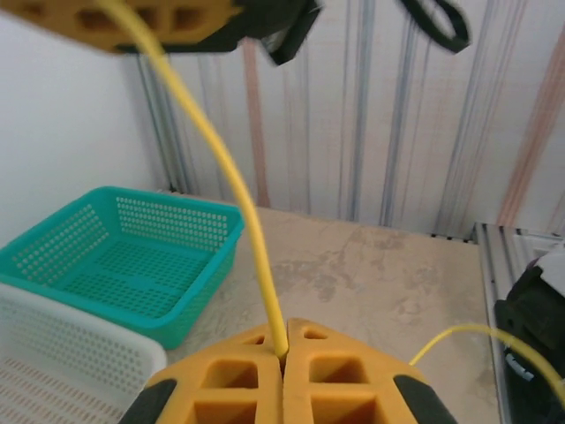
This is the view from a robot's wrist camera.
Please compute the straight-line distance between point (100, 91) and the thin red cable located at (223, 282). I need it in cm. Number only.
Can't see any thin red cable

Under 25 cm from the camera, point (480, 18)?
No

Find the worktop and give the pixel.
(371, 283)

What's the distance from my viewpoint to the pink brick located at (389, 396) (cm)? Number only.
No pink brick in this image

